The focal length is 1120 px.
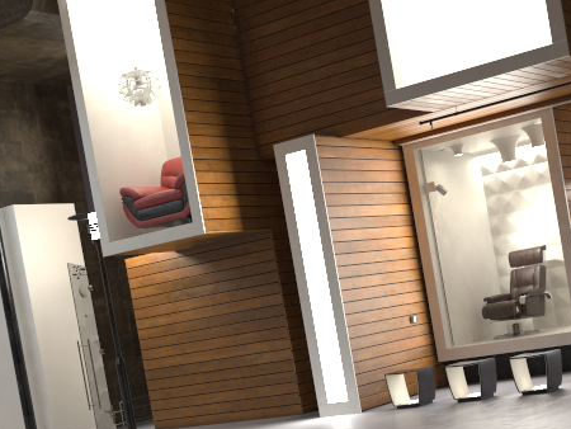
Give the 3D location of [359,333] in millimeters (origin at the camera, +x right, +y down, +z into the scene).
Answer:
(816, 1311, 12436)

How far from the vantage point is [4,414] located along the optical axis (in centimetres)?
1554

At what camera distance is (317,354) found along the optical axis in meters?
12.5

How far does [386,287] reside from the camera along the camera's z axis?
13030 millimetres

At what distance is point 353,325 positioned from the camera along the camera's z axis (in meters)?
12.4

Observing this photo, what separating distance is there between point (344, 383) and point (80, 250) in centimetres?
519

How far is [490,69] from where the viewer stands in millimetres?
10624

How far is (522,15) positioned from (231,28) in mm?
3449

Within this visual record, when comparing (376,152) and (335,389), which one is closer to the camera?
(335,389)

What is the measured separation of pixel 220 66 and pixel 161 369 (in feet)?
13.1

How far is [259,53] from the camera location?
13.5m

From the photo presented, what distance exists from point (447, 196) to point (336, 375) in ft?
10.1

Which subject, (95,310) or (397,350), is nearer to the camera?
(397,350)

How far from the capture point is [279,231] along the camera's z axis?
44.6 ft

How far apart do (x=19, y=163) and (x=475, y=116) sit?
22.6 feet

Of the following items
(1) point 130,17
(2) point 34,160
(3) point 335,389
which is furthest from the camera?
(2) point 34,160

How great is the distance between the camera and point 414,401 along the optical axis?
11.8 metres

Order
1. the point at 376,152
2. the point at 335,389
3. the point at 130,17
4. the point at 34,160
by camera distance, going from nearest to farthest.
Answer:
1. the point at 335,389
2. the point at 376,152
3. the point at 130,17
4. the point at 34,160

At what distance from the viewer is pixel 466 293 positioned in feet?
46.3

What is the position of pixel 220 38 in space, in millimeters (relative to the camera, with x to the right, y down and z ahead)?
(-729, -2004, 13434)

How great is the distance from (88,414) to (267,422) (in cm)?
339

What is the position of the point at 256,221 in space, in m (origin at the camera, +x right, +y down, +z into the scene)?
(-0.33, 0.09, 13.30)

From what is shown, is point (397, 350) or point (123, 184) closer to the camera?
point (397, 350)
